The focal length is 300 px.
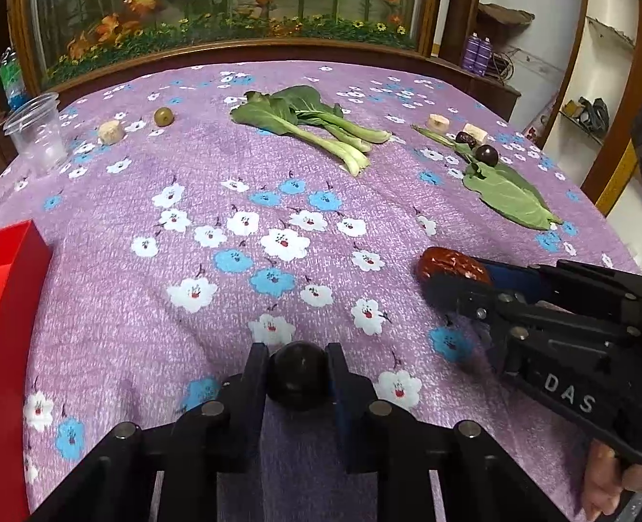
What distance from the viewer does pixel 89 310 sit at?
126mm

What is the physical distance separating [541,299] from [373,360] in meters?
0.098

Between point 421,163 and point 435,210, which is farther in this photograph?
point 421,163

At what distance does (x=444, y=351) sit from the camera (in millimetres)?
138

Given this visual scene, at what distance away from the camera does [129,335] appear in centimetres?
12.2

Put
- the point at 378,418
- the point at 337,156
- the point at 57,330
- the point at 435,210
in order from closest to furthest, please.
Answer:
the point at 378,418, the point at 57,330, the point at 435,210, the point at 337,156

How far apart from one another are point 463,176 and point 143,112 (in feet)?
1.321

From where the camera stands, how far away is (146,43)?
0.783m

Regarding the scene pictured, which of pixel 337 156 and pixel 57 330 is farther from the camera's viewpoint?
pixel 337 156

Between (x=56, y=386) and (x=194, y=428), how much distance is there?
0.352ft

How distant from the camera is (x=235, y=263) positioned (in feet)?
0.527

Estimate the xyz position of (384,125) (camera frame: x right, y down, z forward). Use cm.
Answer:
(7.5, -15.8, 31.3)

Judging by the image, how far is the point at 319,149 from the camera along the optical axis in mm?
249

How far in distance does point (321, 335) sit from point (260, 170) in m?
0.143

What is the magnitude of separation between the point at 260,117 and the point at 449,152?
209 mm

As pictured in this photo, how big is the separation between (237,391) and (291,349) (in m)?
0.030

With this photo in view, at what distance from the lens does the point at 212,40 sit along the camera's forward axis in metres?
0.888

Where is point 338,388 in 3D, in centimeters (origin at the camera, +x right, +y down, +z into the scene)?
(0.6, 4.1, 8.9)

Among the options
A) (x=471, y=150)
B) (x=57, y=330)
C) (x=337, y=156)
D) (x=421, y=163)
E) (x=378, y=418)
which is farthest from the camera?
(x=471, y=150)

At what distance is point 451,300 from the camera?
0.134 metres

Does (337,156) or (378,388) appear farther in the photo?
(337,156)

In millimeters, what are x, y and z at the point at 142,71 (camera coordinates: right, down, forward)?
(-678, -766, 822)

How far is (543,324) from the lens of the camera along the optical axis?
0.261 ft
